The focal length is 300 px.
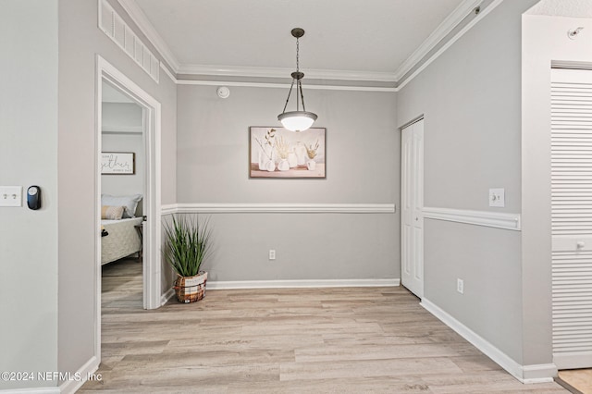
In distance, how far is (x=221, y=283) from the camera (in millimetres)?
3535

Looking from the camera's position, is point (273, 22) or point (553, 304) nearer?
point (553, 304)

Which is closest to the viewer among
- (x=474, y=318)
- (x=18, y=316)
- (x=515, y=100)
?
(x=18, y=316)

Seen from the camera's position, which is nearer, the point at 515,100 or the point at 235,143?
the point at 515,100

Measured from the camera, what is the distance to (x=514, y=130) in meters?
1.87

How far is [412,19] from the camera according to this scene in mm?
2531

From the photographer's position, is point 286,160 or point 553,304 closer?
point 553,304

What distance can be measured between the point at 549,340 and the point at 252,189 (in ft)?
9.51

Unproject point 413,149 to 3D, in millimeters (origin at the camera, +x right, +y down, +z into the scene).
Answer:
(1339, -541, 3357)

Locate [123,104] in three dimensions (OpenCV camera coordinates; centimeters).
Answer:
(-301, -162, 516)

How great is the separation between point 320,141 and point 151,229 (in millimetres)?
2116

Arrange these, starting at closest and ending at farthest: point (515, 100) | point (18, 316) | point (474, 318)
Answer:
point (18, 316)
point (515, 100)
point (474, 318)

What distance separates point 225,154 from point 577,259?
3244 millimetres

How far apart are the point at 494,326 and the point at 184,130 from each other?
348 cm

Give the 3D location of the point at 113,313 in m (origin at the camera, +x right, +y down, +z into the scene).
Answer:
(-1.75, 1.12, 2.83)

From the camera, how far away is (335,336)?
2.38 metres

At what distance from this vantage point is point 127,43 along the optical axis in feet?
7.57

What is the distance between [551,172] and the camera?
1892 mm

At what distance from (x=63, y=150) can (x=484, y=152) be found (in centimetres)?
270

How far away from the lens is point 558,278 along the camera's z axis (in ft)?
6.21

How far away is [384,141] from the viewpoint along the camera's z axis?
3.69 metres

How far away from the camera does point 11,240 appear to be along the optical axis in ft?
5.13

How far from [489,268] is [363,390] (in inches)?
48.3
